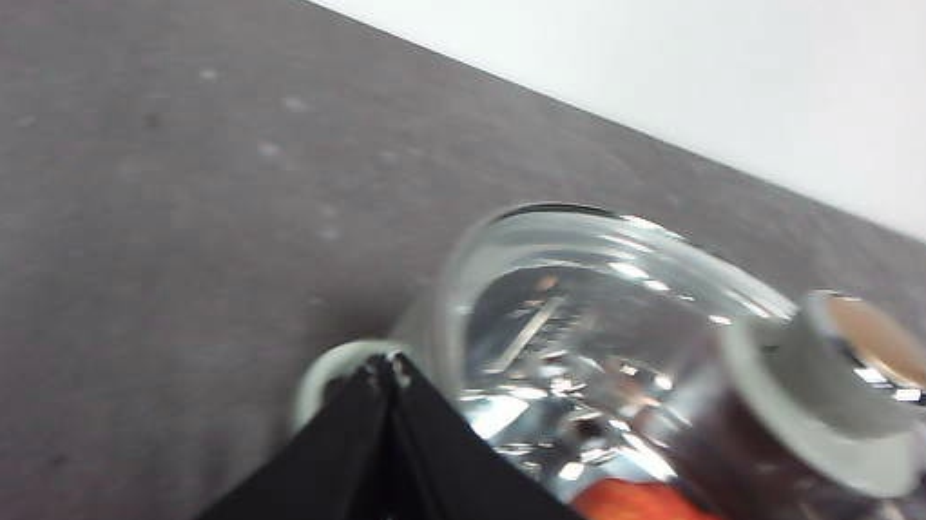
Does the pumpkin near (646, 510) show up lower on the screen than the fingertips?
Yes.
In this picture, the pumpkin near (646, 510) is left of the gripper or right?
Confirmed: right.
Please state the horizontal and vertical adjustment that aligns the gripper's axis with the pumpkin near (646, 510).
Shift 86 millimeters to the right and 117 millimeters down.
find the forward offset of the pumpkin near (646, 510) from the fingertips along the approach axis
About 109 millimeters.
